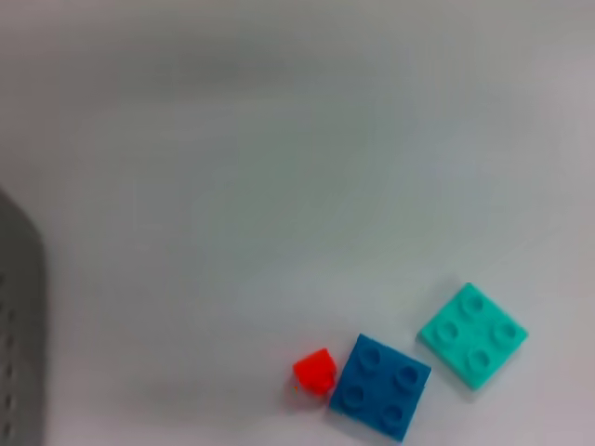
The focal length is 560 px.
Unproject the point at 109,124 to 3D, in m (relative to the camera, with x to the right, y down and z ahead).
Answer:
(-0.093, -0.052, 0.292)

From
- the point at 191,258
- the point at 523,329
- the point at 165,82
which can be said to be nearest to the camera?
the point at 523,329

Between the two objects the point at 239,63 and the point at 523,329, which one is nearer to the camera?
the point at 523,329

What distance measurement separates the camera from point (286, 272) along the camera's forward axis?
25.6 cm

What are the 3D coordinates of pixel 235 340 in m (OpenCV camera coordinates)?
(-0.024, 0.049, 0.245)

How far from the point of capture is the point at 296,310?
0.249 meters

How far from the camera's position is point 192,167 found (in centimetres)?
28.0

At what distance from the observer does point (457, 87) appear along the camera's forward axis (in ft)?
0.949

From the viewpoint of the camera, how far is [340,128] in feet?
0.931

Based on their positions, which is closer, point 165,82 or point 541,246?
point 541,246

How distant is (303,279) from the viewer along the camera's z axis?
25.4 centimetres

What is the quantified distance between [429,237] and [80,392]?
0.166 metres

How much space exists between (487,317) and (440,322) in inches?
0.76

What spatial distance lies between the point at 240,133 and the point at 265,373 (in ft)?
0.393

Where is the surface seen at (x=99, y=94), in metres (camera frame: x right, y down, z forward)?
(-0.101, -0.070, 0.300)

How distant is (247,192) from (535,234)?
5.24 inches

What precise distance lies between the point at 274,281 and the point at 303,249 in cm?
2.0

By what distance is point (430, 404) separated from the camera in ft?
0.760

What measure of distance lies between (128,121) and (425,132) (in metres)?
0.150

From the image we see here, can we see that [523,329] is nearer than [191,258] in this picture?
Yes

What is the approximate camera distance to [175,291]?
0.255m

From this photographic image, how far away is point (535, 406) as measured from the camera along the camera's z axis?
229 millimetres

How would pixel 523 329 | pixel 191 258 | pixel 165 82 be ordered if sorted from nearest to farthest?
pixel 523 329, pixel 191 258, pixel 165 82
